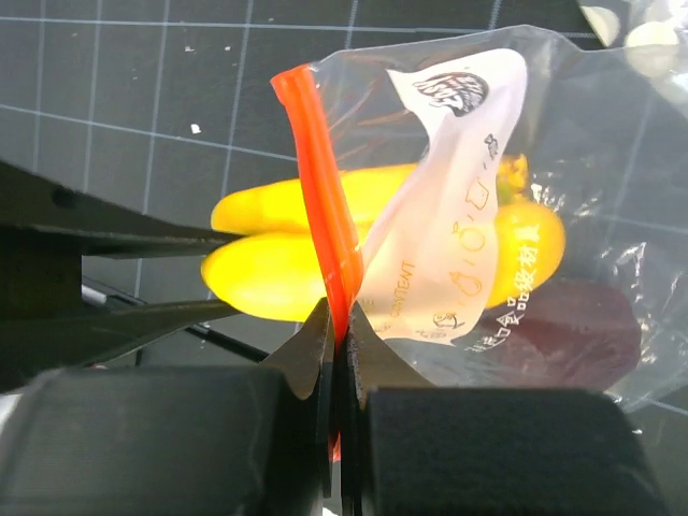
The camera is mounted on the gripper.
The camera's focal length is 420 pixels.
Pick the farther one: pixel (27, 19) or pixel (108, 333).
pixel (27, 19)
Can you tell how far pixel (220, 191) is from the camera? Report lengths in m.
0.40 m
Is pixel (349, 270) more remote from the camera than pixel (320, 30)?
no
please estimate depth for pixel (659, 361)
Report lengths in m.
0.26 m
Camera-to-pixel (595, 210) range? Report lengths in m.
0.27 m
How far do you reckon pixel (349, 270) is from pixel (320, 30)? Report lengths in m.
0.29 m
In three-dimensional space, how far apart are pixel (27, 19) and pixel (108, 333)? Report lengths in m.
0.57 m
